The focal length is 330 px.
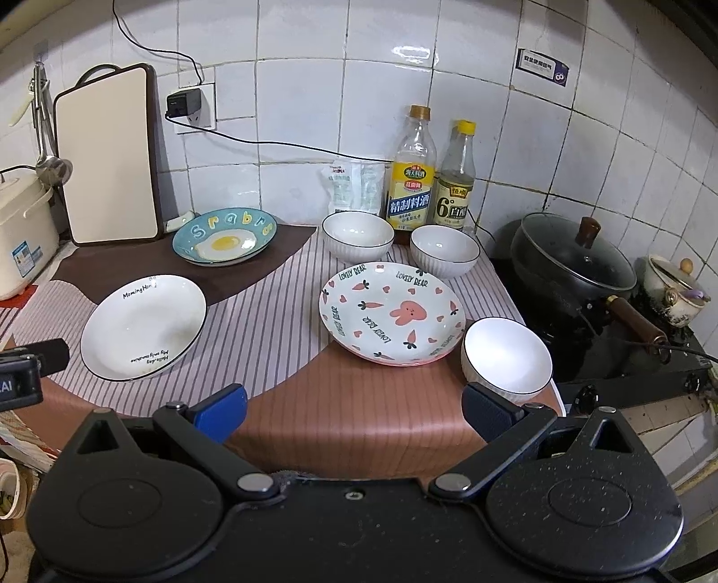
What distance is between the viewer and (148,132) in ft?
1.499

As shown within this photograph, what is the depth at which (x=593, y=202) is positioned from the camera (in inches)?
23.65

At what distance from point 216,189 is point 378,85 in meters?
0.363

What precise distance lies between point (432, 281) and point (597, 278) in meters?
0.278

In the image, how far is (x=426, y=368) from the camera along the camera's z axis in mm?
403

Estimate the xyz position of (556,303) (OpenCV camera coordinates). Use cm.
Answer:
(32.7, -1.4, 47.0)

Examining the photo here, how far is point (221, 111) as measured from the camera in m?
0.482

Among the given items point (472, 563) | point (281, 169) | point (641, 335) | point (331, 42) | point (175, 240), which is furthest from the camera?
point (281, 169)

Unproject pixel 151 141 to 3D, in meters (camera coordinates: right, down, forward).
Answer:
(-0.370, -0.314, 0.471)

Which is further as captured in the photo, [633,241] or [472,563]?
[633,241]

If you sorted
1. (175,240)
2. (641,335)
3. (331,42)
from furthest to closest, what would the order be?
1. (175,240)
2. (331,42)
3. (641,335)

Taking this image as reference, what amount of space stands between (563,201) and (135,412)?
859 mm

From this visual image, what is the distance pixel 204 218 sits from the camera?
0.596 meters

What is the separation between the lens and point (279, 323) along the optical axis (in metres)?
0.440

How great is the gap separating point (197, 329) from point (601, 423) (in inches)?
16.21

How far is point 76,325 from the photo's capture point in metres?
0.401

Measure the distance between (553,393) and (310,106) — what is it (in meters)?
0.580

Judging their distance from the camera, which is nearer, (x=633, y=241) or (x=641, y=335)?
(x=641, y=335)

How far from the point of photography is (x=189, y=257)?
50.8 centimetres

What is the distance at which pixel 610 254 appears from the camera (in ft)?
1.553

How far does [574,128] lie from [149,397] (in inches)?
33.25

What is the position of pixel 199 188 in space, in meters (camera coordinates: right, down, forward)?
(-0.307, -0.248, 0.585)

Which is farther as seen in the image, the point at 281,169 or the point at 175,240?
the point at 281,169
